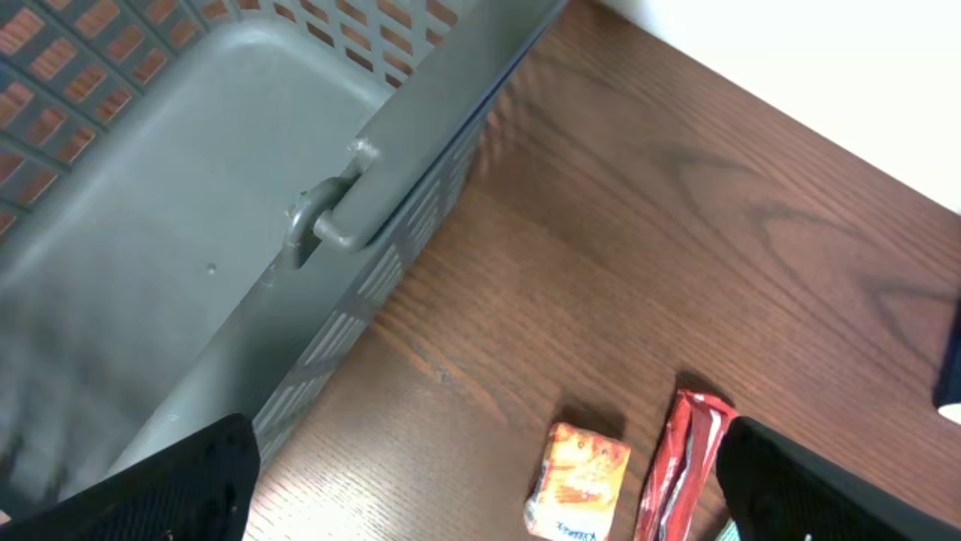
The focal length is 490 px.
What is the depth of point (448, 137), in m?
0.156
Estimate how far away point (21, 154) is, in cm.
28.1
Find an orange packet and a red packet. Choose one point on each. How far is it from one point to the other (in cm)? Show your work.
Orange packet: pixel (568, 511), depth ~ 32.0 cm
Red packet: pixel (701, 415), depth ~ 34.8 cm
Gap in the image plane ~ 11.5 cm
Depth gap = 34.8 - 32.0 = 2.8 cm
Straight-line distance = sqrt(gap in the image plane**2 + depth gap**2) = sqrt(11.5**2 + 2.8**2) = 11.8 cm
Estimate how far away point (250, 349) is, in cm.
14.0
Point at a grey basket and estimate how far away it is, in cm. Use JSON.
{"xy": [231, 181], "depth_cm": 33.4}
